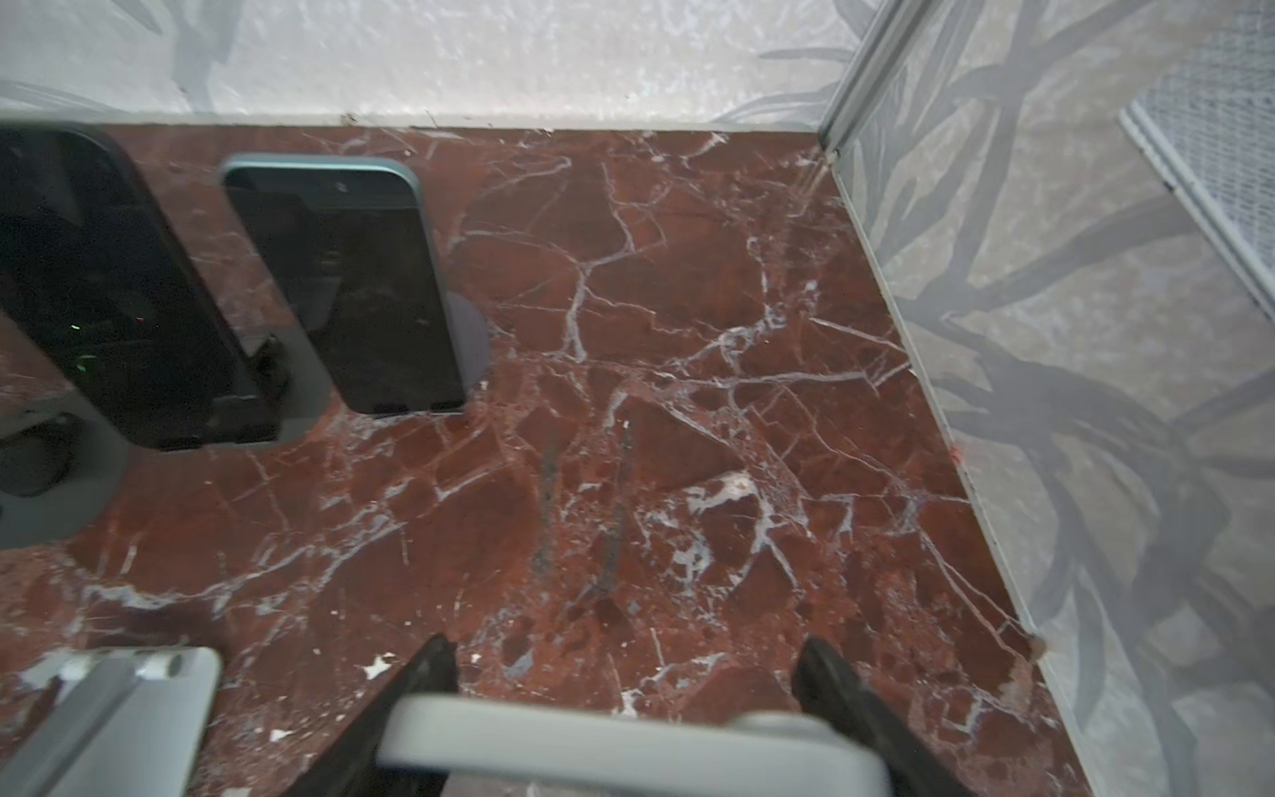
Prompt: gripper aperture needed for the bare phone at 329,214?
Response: 73mm.

